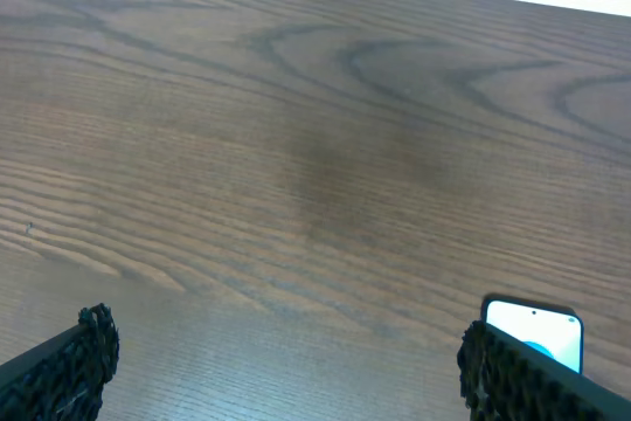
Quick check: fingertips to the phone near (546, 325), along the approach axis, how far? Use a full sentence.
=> The remaining forward travel before the fingers are even with the phone near (546, 325) is 6.2in.
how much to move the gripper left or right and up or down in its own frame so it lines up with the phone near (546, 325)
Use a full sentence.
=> In the end effector's frame, pointing the fingers straight at the phone near (546, 325) calls for a shift of 8.0in right and 5.5in down.
